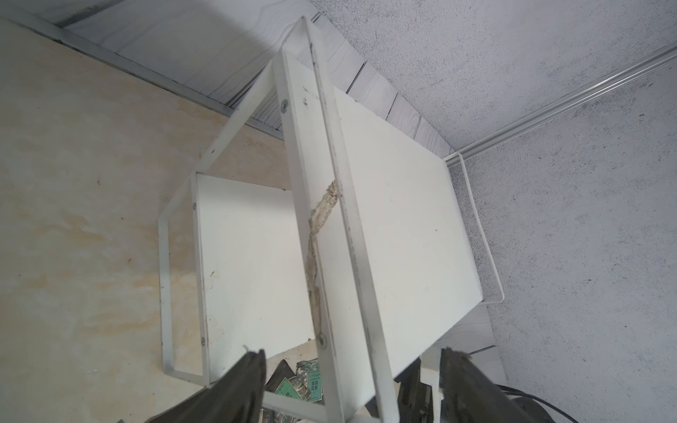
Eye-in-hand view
Determine if the brownish strip at column 324, row 208 is positioned left of the end effector.
Options: Yes | No
Yes

